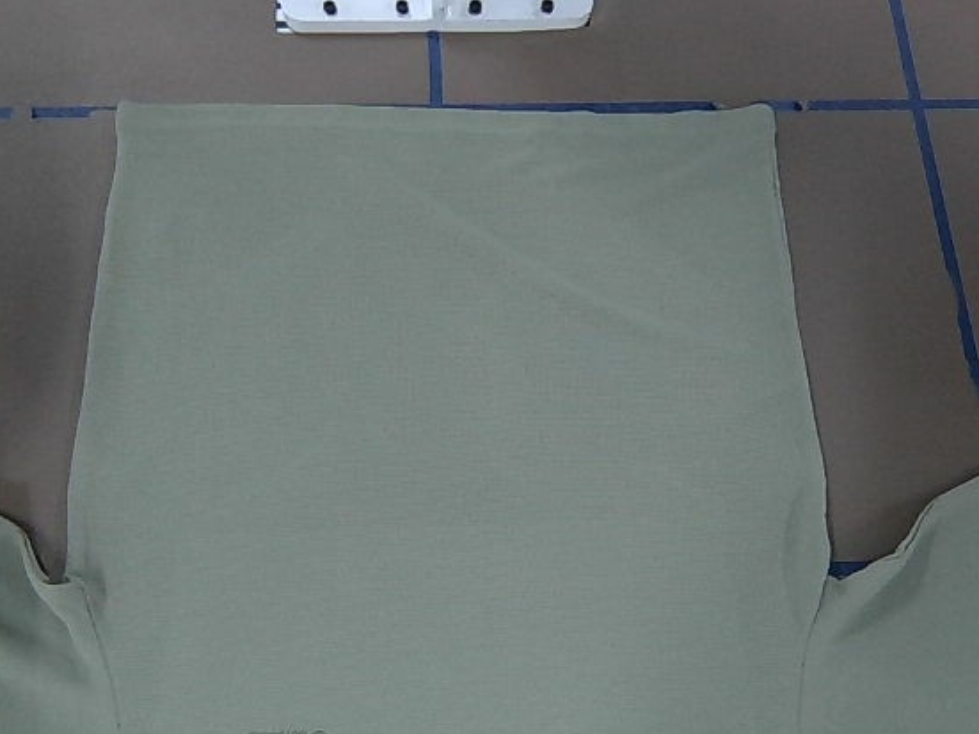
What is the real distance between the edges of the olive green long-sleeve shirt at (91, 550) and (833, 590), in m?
0.501
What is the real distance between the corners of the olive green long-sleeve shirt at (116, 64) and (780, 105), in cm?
54.4
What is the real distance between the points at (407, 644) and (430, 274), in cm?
28.3
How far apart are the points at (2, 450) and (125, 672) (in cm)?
19.1
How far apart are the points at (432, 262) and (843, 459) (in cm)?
33.8
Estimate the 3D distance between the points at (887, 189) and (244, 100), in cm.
52.6
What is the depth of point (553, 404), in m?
0.887
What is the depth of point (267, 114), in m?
0.979
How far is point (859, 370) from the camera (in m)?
0.918
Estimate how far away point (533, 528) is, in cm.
84.8
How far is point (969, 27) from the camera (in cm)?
106.4
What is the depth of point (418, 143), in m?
0.982
